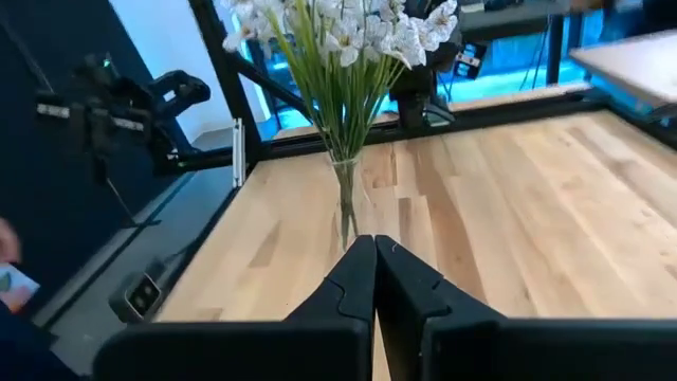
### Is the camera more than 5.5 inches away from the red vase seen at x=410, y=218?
Not in frame

### Between the white flowers seen at x=339, y=33 and the spot at x=436, y=202, what's closest to the camera?
The white flowers seen at x=339, y=33

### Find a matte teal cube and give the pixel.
Matte teal cube not visible

